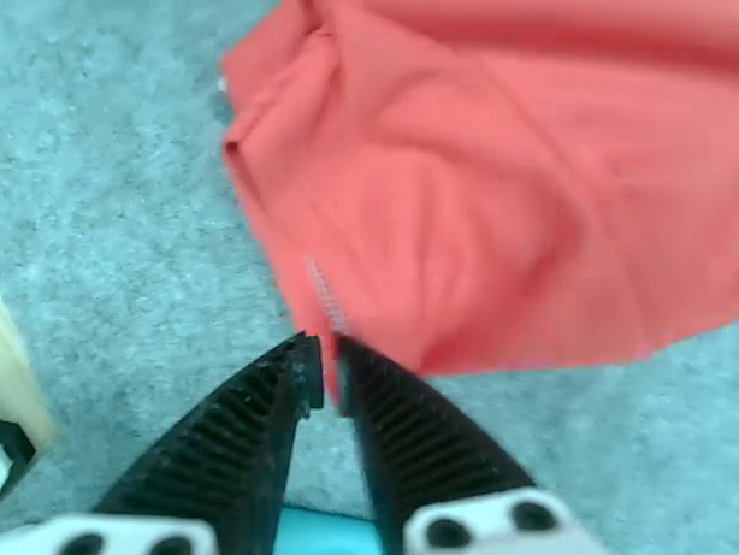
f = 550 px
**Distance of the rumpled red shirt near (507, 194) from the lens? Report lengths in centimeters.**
16.0 centimeters

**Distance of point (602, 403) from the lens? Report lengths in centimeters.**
21.3 centimeters

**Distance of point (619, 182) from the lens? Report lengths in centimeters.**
16.3 centimeters

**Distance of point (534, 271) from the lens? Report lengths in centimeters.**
16.9 centimeters

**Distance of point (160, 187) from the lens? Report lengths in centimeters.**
15.7 centimeters

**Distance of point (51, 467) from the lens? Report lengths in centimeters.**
19.4 centimeters

